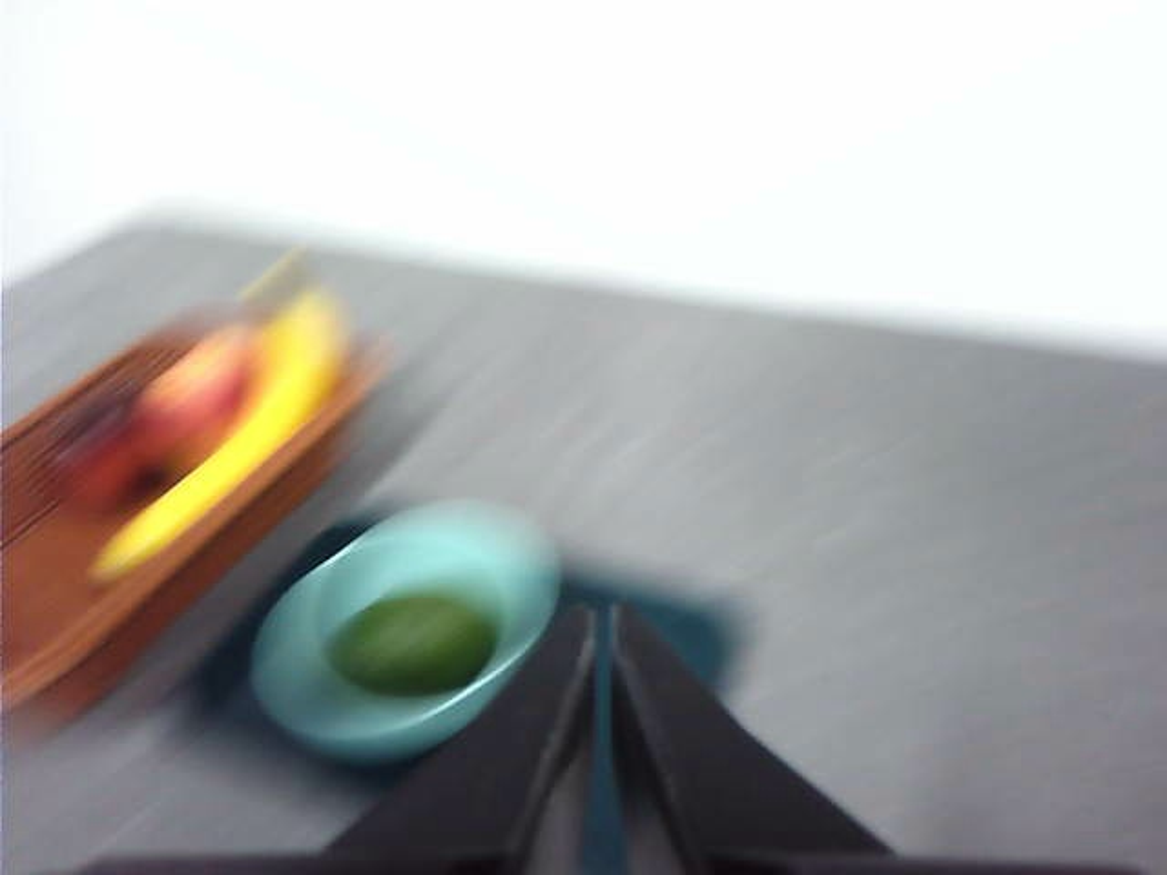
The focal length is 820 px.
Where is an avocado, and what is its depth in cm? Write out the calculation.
Pixel: (414, 642)
Opposite edges: (332, 646), (495, 646)
Size in the image = 495 − 332 = 163 px
Real size ≈ 8.2 cm
Distance = focal length × real size ÷ size in the image = 820 × 8.2 ÷ 163 = 41.3 cm
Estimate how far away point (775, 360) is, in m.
0.66
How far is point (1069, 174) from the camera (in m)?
0.58
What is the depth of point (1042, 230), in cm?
61.4
